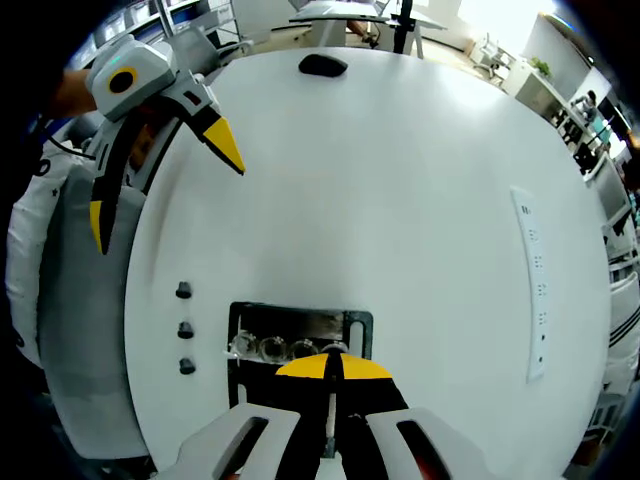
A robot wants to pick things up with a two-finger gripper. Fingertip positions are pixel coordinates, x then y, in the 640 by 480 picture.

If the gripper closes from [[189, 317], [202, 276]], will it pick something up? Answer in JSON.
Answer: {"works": false, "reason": "slips"}

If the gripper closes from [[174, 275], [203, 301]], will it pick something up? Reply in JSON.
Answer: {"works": true}

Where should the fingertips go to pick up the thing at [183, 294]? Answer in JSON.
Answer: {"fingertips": [[172, 285], [202, 296]]}

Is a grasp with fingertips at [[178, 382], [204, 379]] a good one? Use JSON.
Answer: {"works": false, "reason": "misses"}

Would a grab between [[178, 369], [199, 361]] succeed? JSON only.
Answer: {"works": true}

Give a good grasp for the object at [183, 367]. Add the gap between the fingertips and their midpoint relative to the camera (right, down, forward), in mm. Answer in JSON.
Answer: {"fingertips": [[178, 369], [198, 361]], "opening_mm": 37, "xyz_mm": [-154, 119, 171]}

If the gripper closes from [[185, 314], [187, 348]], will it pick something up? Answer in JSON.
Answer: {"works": false, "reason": "slips"}

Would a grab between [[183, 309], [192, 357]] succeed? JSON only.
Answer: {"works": false, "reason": "slips"}

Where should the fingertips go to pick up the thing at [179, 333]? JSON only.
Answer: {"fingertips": [[177, 307], [196, 353]]}

